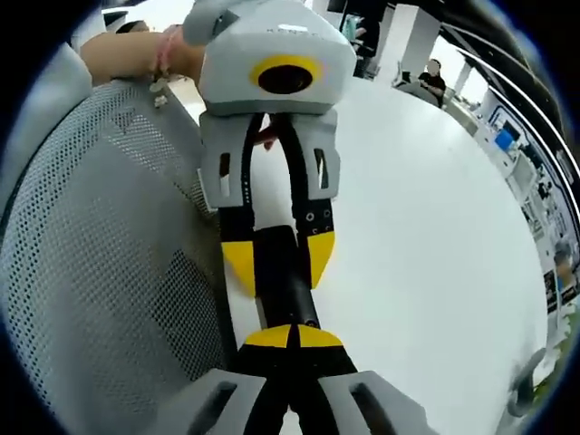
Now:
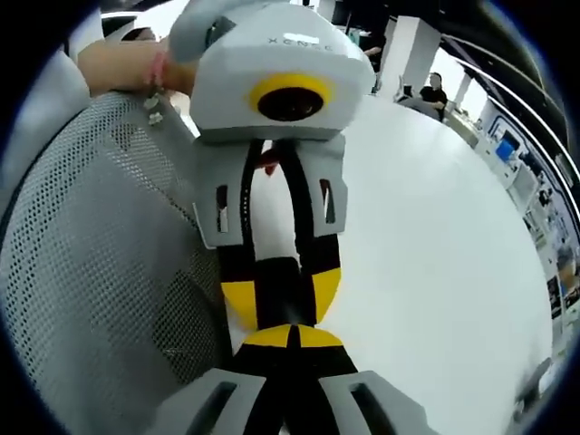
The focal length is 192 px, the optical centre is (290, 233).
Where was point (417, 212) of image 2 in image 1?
[411, 189]
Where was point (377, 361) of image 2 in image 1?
[373, 327]
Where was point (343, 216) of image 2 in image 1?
[336, 182]
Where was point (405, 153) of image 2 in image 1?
[401, 135]
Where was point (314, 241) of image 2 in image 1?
[309, 203]
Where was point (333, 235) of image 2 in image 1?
[327, 199]
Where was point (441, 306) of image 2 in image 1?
[435, 279]
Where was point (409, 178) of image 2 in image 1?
[403, 158]
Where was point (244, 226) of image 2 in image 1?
[244, 189]
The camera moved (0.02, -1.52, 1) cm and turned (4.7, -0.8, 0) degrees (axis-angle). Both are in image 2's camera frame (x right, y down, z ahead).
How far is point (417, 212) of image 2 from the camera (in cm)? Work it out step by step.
Match in image 1: (411, 189)
Lens distortion: too large to triangulate
Estimated depth ~ 22.8 cm
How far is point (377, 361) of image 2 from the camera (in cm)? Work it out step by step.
Match in image 1: (373, 327)
Lens distortion: too large to triangulate
Estimated depth ~ 12.5 cm
